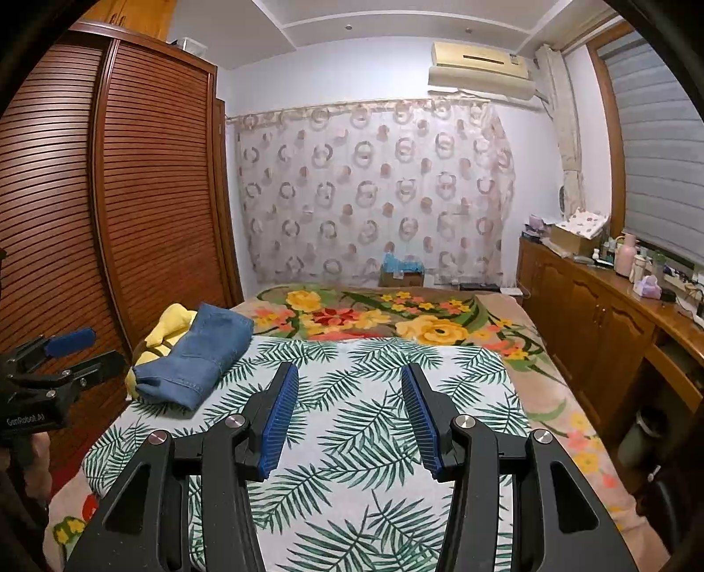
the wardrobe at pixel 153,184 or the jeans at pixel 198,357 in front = jeans
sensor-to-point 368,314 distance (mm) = 1284
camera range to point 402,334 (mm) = 1100
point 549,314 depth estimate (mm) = 1480
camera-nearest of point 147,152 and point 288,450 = point 288,450
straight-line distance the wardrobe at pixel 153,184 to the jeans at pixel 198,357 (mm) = 815
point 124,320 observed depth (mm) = 693
